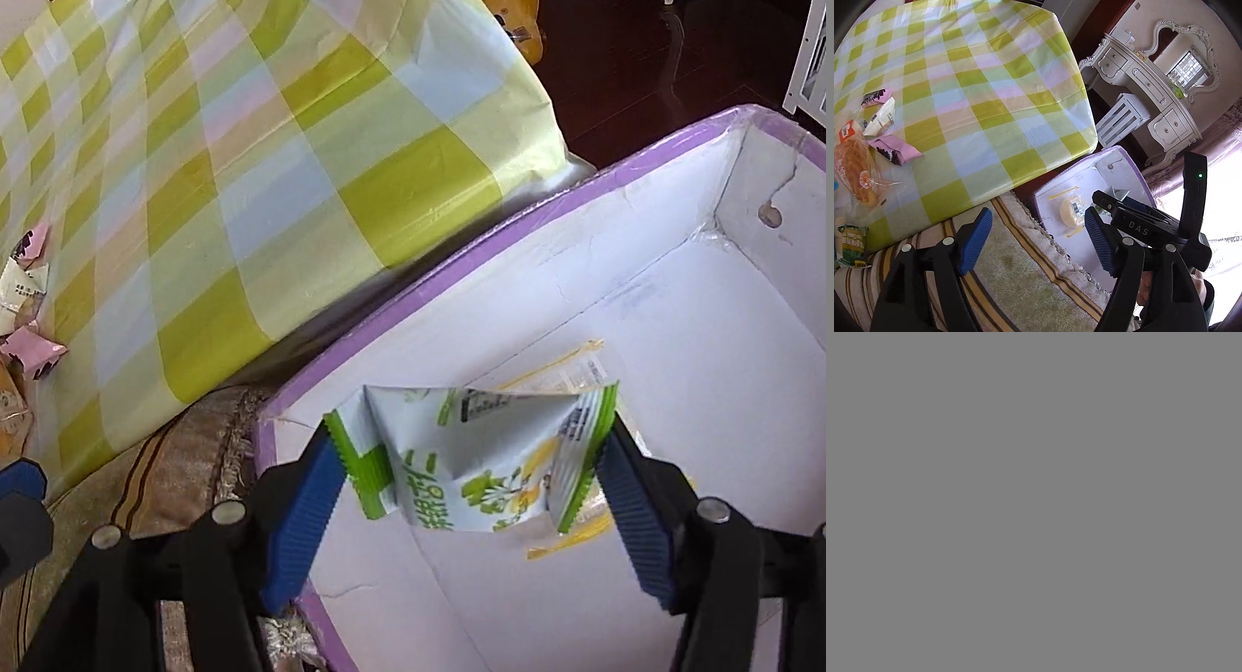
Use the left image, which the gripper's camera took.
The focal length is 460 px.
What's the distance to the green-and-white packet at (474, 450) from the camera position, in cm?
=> 9.8 cm
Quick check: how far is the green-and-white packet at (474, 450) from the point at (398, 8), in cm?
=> 22.4 cm
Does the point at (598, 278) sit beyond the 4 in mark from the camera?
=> yes
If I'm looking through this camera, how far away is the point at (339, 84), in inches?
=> 8.9 in
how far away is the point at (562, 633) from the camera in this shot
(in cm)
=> 21.1 cm
